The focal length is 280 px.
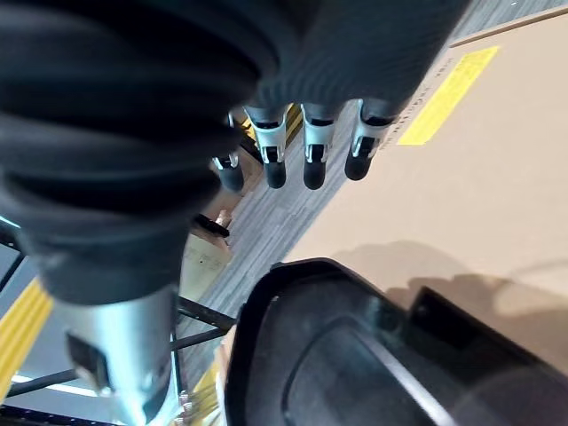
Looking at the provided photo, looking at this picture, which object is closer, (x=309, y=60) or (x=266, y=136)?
(x=309, y=60)

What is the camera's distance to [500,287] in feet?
0.40

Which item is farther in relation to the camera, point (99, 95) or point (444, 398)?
point (444, 398)

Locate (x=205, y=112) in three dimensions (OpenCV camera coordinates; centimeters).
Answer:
(-1.4, -2.5, 6.1)

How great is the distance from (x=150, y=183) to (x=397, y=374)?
11.3cm

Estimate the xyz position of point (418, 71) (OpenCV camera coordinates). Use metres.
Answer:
(0.043, -0.045, 0.081)

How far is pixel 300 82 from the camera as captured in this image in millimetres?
80

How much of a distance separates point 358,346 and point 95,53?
131mm

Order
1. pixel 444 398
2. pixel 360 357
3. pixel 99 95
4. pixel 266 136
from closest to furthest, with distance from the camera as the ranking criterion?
pixel 99 95 < pixel 444 398 < pixel 360 357 < pixel 266 136

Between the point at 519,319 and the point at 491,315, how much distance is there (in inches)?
0.41

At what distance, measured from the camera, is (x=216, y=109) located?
0.206ft

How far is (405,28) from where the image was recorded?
0.210 ft

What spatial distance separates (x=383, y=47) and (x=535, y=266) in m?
0.11

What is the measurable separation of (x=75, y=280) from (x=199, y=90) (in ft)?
0.17

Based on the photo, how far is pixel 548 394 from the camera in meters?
0.08

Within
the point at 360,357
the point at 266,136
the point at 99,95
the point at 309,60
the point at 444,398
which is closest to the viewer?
the point at 99,95

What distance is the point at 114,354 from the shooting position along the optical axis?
8.6 centimetres

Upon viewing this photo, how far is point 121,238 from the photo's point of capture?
2.46 inches

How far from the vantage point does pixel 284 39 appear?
0.06m

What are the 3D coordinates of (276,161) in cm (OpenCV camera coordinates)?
(0.4, -4.2, 18.2)

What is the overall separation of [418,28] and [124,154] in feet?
0.23

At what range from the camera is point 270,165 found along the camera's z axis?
0.607 ft

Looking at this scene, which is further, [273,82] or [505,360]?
[505,360]
